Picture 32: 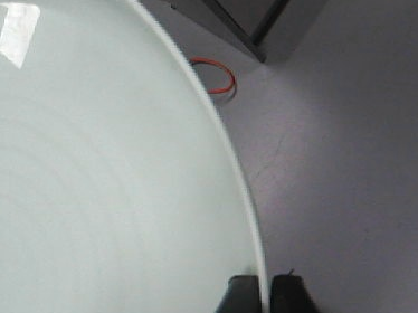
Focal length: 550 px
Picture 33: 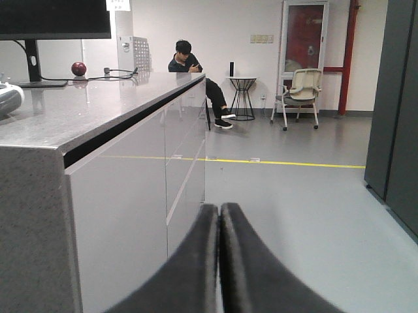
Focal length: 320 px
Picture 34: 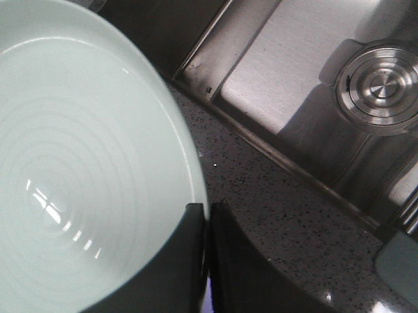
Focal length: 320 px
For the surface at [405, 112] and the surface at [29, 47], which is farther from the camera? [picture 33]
the surface at [405, 112]
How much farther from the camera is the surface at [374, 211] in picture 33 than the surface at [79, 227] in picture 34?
2165 mm
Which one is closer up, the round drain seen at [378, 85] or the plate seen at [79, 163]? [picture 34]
the plate
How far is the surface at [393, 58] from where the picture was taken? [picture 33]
2264 mm
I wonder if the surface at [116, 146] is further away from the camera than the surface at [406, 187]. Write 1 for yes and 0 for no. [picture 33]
0
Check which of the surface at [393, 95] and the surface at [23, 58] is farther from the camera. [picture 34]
the surface at [393, 95]
